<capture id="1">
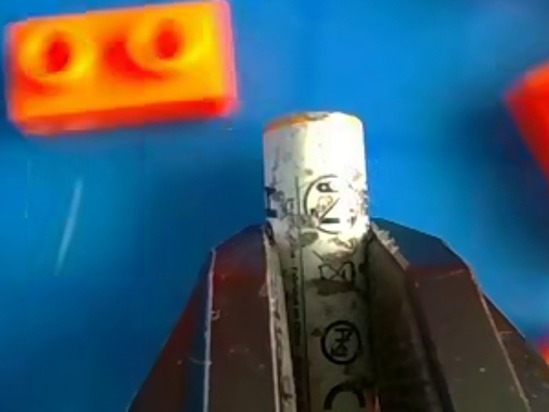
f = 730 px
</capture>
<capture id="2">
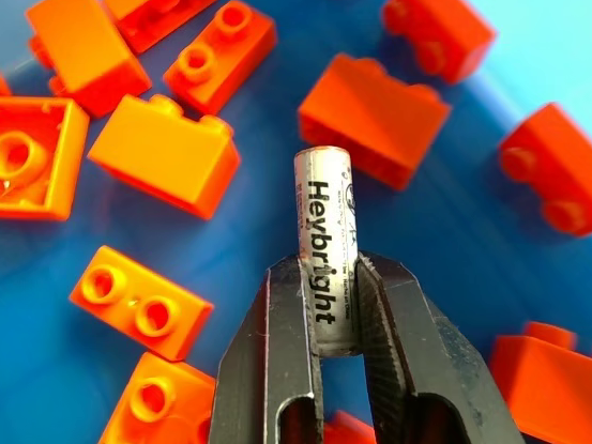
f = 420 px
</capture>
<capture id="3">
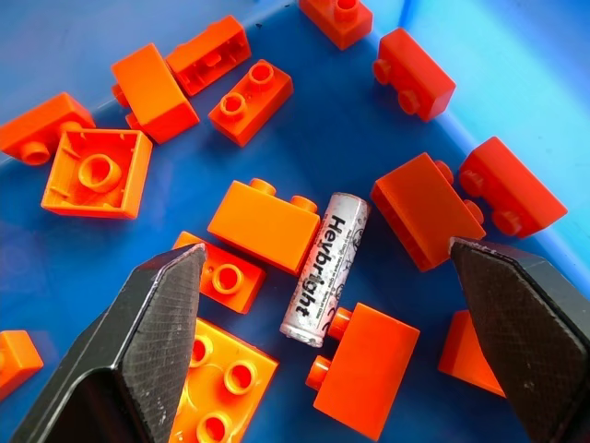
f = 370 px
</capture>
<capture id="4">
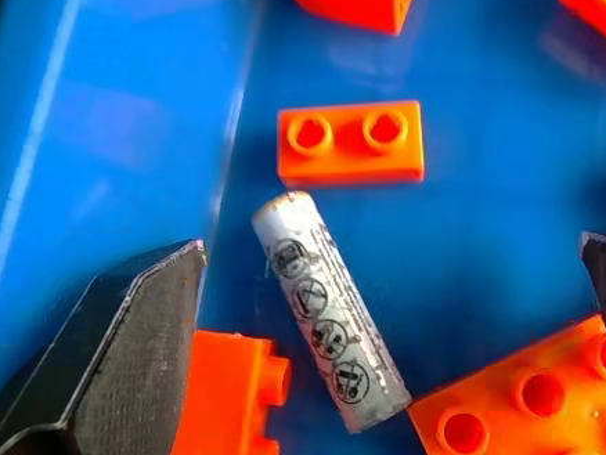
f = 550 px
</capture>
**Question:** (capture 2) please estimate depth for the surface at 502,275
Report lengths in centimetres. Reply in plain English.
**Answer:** Measured from the camera, the surface at 502,275 is 11.6 centimetres away.

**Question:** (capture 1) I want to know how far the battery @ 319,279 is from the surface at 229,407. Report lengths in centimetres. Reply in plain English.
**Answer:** Measured point to point, the battery @ 319,279 and the surface at 229,407 are 3.3 centimetres apart.

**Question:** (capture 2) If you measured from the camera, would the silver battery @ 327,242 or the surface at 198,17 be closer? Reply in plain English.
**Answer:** Of the silver battery @ 327,242 and the surface at 198,17, the one in front from the camera's view is the silver battery @ 327,242.

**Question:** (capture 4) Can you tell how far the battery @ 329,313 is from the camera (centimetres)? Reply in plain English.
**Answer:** The distance from the camera to the battery @ 329,313 is 11.0 centimetres.

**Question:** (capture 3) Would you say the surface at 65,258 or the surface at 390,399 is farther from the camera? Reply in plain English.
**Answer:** Depth comparison of the surface at 65,258 and the surface at 390,399: the farther is the surface at 65,258.

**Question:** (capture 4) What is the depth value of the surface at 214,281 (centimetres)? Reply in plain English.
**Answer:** From the lens, the surface at 214,281 is about 12.7 centimetres away.

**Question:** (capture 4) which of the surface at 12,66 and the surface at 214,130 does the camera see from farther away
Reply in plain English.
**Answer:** Of the surface at 12,66 and the surface at 214,130, the one farther from the camera is the surface at 214,130.

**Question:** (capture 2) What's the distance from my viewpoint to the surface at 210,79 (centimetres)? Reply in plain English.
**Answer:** The distance between the lens and the surface at 210,79 is 12.5 centimetres.

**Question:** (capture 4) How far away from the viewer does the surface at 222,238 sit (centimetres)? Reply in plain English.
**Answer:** Along the camera's viewing axis, the surface at 222,238 is 13.0 centimetres out.

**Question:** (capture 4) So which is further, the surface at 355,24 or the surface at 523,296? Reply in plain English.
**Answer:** In terms of distance to the camera, between the surface at 355,24 and the surface at 523,296 the larger belongs to the surface at 355,24.

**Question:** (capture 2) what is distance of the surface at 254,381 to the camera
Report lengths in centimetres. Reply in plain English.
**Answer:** The depth of the surface at 254,381 is 6.1 centimetres.

